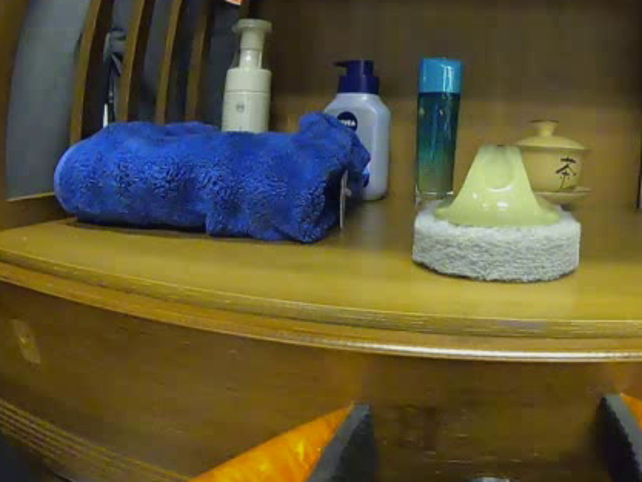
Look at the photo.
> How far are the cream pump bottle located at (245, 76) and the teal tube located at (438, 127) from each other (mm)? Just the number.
202
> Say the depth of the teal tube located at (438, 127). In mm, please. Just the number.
431
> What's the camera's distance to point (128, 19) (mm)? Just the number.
351
